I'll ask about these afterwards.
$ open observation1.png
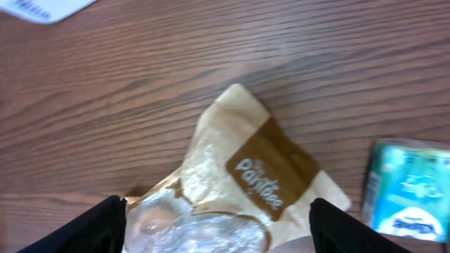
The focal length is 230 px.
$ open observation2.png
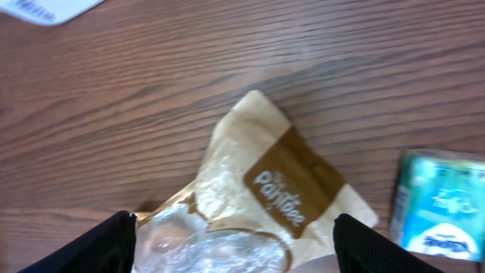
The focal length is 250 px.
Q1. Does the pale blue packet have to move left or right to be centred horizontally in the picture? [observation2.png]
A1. left

